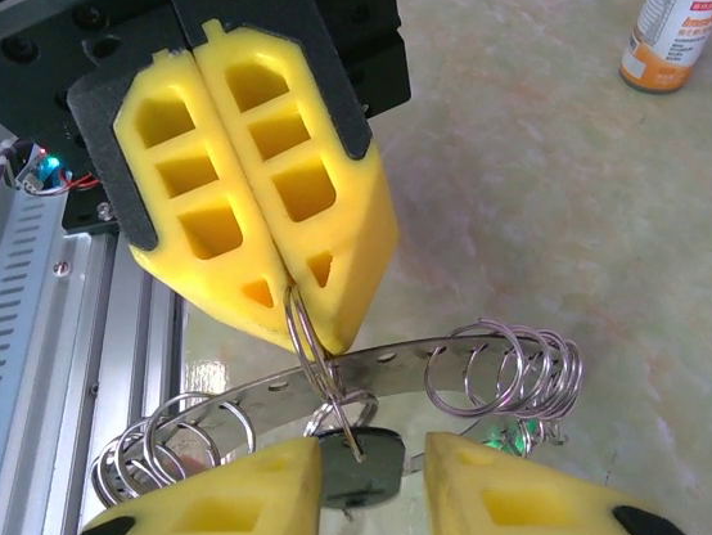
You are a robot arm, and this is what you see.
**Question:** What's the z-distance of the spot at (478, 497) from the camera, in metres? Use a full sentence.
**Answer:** Looking through the camera, the spot at (478, 497) is about 0.068 metres away.

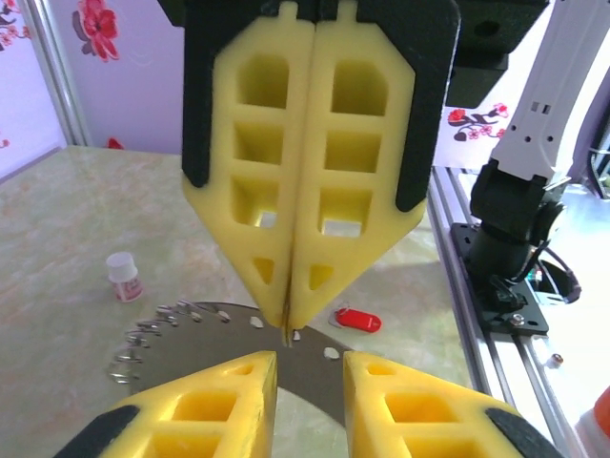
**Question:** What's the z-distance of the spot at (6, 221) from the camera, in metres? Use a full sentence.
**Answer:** Looking through the camera, the spot at (6, 221) is about 0.531 metres away.

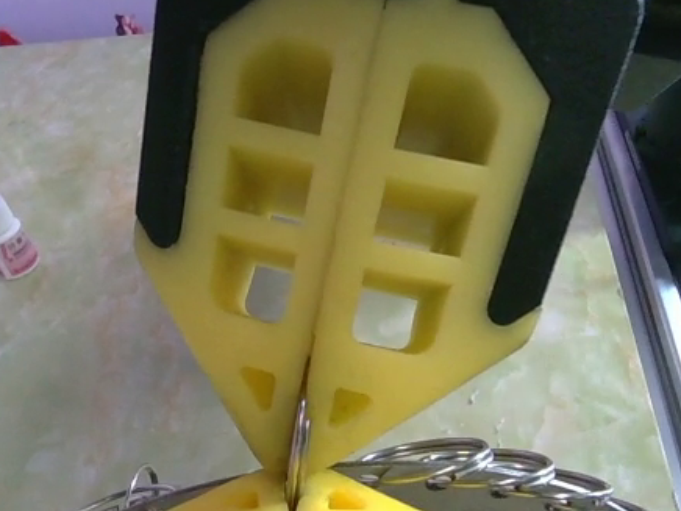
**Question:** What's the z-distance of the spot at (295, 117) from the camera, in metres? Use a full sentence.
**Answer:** Looking through the camera, the spot at (295, 117) is about 0.082 metres away.

